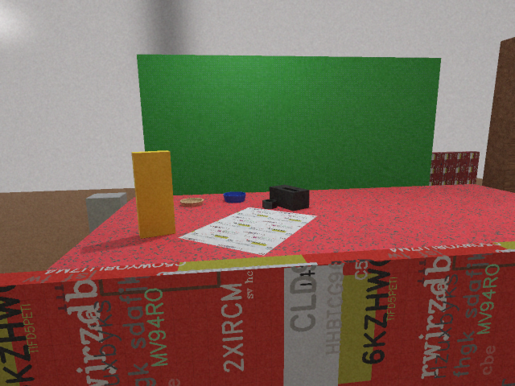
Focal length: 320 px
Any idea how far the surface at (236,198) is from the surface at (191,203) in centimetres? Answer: Around 13.6 cm.
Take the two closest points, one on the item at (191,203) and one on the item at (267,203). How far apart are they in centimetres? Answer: Around 18.3 cm.
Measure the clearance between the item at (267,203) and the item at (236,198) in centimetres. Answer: Around 8.6 cm.
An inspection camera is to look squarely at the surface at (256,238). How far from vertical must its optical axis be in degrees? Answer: Around 0 degrees.
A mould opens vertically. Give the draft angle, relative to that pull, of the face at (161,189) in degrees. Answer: Around 0 degrees.
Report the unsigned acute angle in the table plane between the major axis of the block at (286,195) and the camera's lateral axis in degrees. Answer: Around 56 degrees.
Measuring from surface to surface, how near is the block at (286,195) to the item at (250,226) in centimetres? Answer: Around 1.8 cm.
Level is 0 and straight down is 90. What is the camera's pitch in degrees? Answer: Around 12 degrees.
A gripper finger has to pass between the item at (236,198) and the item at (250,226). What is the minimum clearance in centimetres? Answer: Around 6.5 cm.
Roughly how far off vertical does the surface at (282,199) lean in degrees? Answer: Around 0 degrees.
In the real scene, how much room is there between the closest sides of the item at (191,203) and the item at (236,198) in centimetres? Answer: Around 6.4 cm.
